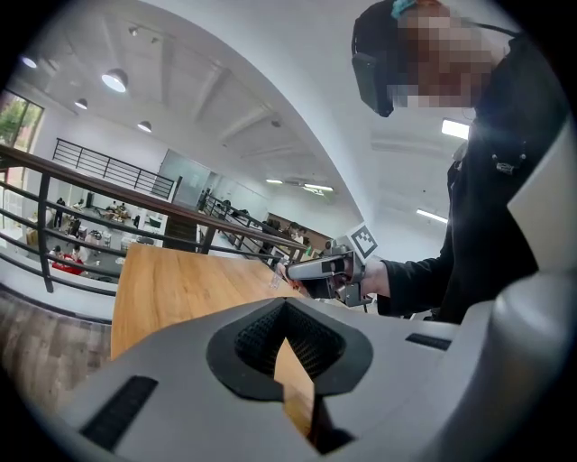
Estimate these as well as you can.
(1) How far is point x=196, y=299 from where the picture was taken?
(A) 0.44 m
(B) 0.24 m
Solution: (A) 0.44 m
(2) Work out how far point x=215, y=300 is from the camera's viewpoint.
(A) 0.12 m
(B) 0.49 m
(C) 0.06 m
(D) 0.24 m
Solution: (B) 0.49 m
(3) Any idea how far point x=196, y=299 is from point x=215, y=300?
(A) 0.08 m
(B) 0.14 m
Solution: (A) 0.08 m
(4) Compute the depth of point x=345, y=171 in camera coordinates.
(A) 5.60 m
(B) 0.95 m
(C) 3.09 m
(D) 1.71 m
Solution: (D) 1.71 m
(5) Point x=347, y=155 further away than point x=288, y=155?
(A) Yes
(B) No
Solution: (B) No
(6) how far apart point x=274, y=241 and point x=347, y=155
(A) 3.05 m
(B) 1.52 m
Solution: (B) 1.52 m
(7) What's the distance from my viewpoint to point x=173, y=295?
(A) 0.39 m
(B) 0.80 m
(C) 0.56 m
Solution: (A) 0.39 m
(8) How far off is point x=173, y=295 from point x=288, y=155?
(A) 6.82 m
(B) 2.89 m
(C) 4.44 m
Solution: (C) 4.44 m
